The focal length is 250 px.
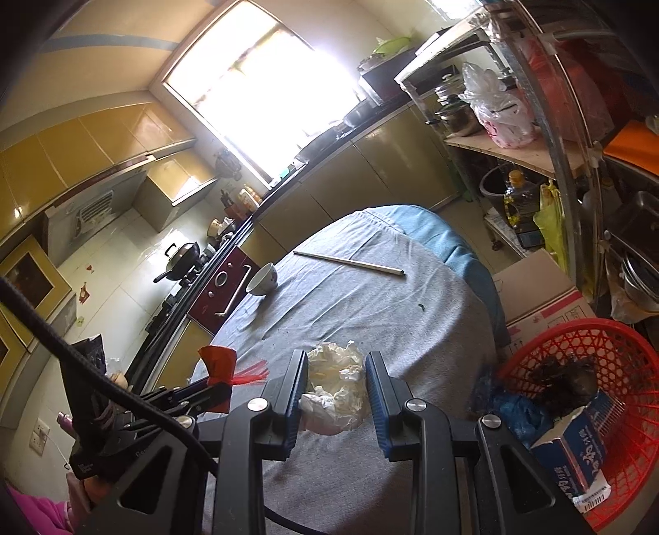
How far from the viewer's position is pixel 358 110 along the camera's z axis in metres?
1.450

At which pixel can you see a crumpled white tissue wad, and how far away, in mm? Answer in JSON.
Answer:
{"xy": [335, 390], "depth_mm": 111}

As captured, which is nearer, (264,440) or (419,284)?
(264,440)

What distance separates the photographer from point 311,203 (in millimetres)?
1598

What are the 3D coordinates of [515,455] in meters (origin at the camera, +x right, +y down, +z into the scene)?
(0.053, 0.048, 0.047)

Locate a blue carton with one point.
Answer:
(577, 449)

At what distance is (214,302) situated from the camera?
3.600ft

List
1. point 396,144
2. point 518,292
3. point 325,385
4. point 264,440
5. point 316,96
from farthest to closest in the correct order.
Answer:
point 316,96, point 396,144, point 518,292, point 325,385, point 264,440

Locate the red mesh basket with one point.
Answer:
(618, 341)

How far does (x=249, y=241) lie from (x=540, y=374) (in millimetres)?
1590

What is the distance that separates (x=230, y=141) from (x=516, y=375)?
8.153 ft

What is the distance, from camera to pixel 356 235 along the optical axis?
1.980ft

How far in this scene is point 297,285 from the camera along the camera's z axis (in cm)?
64.3

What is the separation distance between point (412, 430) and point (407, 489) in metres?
0.172

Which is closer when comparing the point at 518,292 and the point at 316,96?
the point at 518,292

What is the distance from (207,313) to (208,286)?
0.146 m

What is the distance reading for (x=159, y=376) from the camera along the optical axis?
28.54 inches

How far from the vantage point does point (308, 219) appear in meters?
1.669

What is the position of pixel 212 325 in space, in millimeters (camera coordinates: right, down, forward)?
(-537, 154, 1033)

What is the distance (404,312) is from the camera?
325mm
